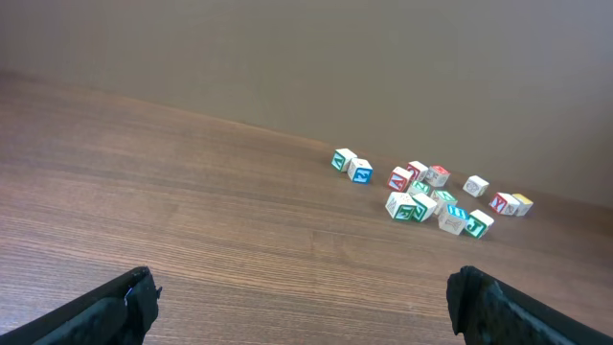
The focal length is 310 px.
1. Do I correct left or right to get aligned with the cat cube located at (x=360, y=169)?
right
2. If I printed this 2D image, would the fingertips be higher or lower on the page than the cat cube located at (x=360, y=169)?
lower
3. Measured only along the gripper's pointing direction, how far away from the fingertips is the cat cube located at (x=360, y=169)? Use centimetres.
39.4
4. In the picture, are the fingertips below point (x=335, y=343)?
no
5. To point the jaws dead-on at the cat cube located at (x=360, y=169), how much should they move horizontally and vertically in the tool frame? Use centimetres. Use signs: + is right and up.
[8.8, -14.8]
